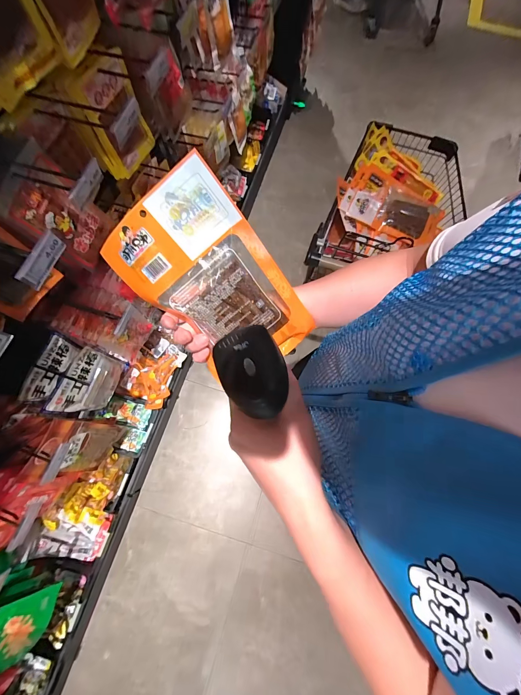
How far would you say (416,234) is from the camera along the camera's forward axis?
789mm

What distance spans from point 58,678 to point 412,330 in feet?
5.513

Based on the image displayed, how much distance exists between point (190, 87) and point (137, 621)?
217.9 centimetres

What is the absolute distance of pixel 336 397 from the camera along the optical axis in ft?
1.042

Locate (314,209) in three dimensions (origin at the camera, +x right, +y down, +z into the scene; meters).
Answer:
(0.358, -0.921, 1.852)

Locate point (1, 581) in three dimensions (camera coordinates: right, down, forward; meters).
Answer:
(-0.639, 0.576, 0.684)

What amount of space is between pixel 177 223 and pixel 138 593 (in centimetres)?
150.6

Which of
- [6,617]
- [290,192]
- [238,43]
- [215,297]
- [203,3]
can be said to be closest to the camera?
[215,297]

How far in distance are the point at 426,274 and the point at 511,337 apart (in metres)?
0.122

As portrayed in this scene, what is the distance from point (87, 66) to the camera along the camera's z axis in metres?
0.641

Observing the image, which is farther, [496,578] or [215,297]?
[215,297]

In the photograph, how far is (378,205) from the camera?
31.81 inches

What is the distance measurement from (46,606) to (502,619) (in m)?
1.197

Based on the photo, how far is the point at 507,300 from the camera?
0.512 feet

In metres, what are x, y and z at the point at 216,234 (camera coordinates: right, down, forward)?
(-0.051, -0.132, 0.322)

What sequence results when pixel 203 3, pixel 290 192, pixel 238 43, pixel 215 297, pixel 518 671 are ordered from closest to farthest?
1. pixel 518 671
2. pixel 215 297
3. pixel 203 3
4. pixel 238 43
5. pixel 290 192

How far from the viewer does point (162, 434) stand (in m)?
1.268

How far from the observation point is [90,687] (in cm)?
107.9

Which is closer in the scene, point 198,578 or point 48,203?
point 48,203

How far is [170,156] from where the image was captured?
125.6cm

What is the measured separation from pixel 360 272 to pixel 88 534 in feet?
4.503

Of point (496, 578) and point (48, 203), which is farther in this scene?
point (48, 203)

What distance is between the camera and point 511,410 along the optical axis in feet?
0.509
